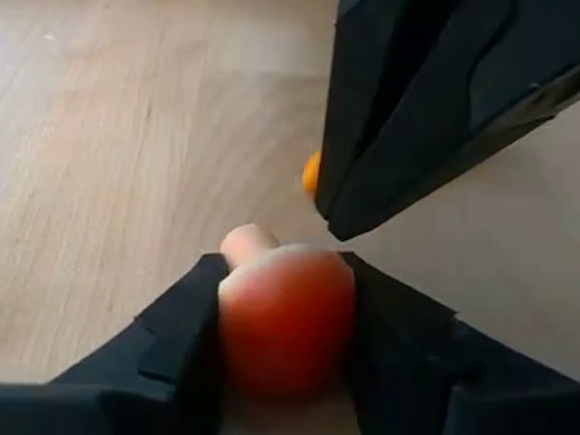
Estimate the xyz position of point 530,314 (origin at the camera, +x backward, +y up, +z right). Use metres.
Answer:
(-0.110, -0.020, 0.049)

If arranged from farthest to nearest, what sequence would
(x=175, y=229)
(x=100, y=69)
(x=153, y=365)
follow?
(x=100, y=69), (x=175, y=229), (x=153, y=365)

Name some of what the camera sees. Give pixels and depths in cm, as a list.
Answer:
- small toy mushroom (286, 321): 8.4 cm

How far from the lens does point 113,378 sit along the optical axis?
0.058 metres

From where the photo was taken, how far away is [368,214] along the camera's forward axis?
0.087 meters

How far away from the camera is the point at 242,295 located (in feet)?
0.278

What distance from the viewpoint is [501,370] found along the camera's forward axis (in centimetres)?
6.4

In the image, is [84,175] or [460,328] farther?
[84,175]

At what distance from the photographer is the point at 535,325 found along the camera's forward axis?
109 mm

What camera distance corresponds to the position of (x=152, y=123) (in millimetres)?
137

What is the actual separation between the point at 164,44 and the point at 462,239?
0.108m

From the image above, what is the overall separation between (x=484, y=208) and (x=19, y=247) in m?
0.110

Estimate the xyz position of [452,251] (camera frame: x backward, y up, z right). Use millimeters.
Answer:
(-119, -8, 36)

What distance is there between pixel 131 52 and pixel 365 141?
0.106m

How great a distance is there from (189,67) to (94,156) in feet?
0.145

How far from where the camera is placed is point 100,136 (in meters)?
0.133

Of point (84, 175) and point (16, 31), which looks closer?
point (84, 175)

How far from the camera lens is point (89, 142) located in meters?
0.132
